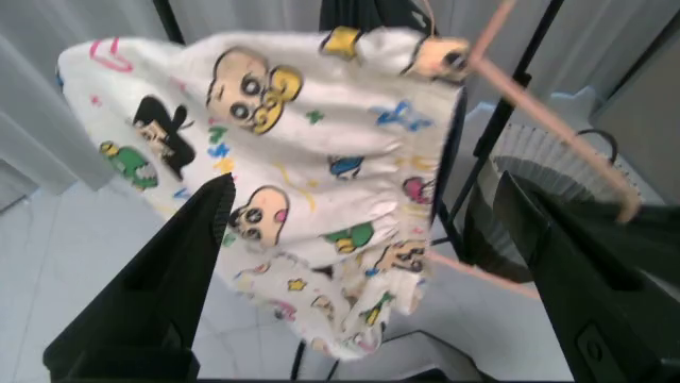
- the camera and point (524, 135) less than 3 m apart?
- Yes.
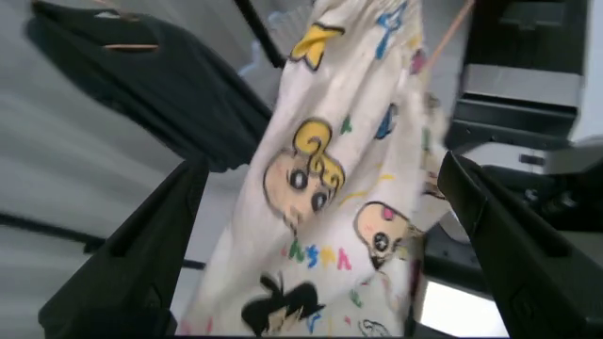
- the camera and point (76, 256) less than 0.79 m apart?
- No.
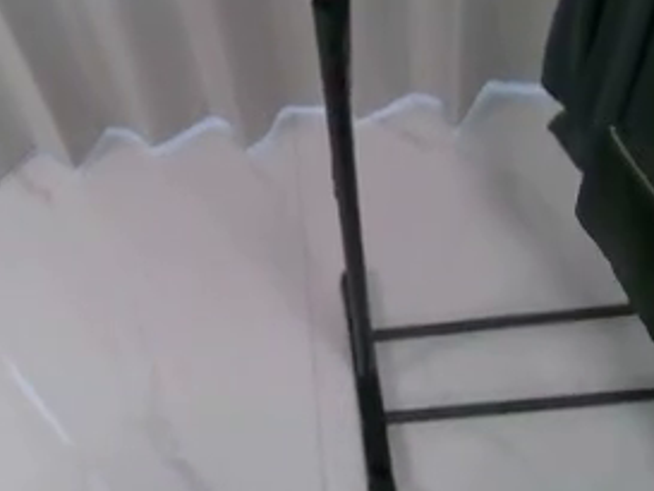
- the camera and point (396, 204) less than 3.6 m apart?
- Yes.
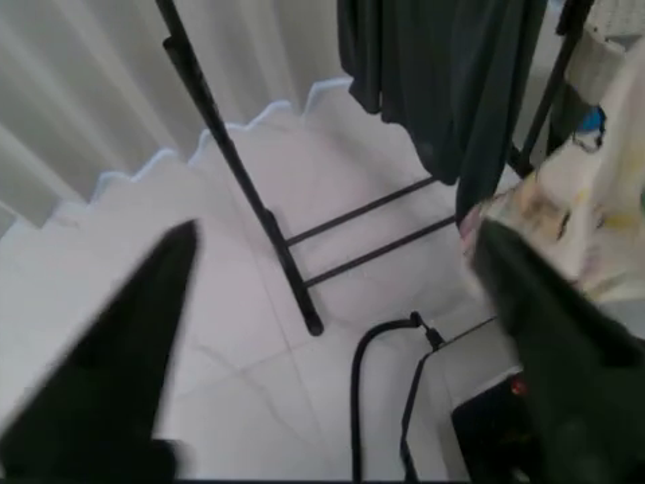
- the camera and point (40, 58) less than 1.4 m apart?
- Yes.
